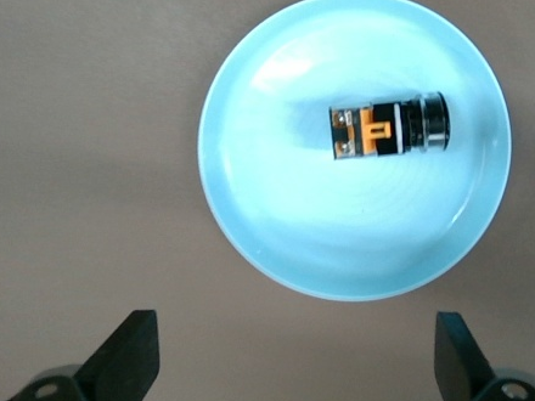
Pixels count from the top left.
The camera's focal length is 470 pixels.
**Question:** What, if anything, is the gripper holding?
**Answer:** The gripper isn't holding anything.

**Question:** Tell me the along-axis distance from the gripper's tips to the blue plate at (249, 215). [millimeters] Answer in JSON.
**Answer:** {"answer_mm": 136}

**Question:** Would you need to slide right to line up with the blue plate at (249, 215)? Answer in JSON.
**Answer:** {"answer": false}

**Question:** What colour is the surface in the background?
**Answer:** The surface is a brownish grey.

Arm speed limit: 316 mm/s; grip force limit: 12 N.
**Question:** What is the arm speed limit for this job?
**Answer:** 316 mm/s

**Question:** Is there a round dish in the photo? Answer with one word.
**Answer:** Yes

